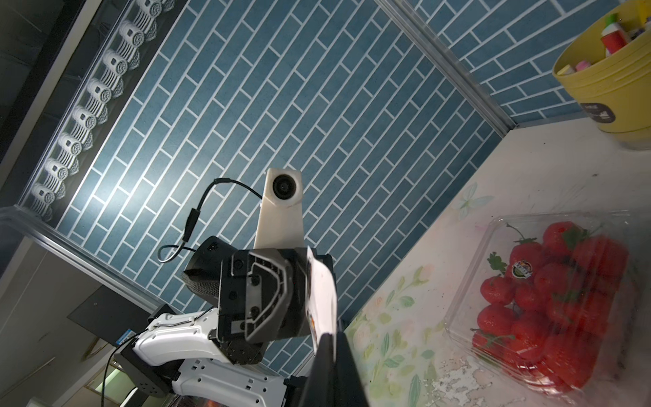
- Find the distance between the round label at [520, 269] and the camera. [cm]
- 30.7 centimetres.
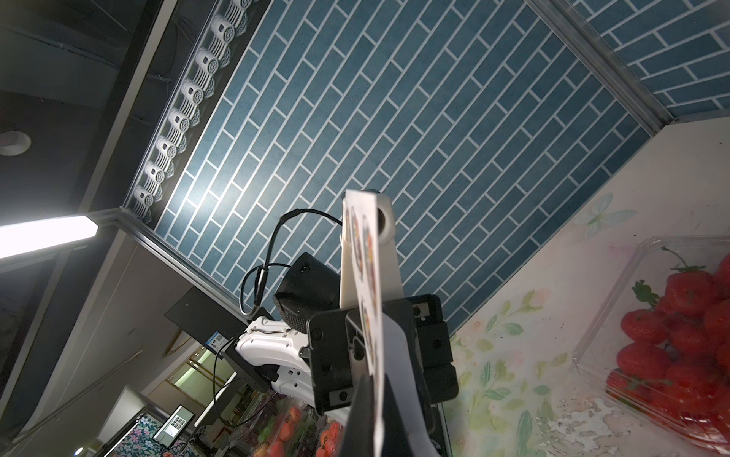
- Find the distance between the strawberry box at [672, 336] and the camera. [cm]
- 26.8 centimetres.
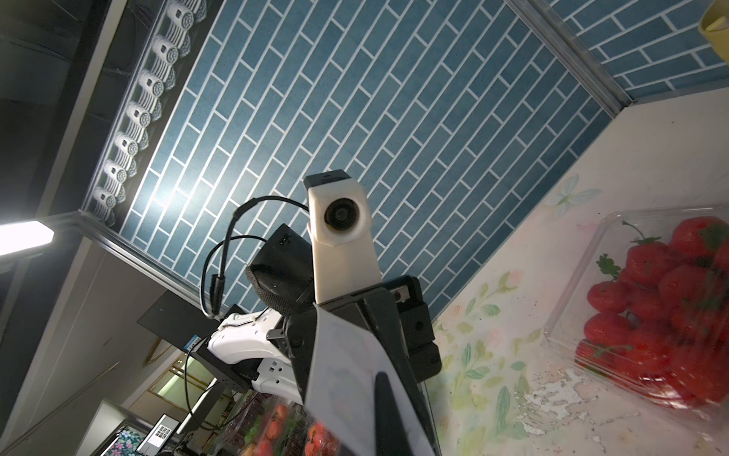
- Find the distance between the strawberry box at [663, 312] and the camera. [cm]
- 25.6 centimetres.
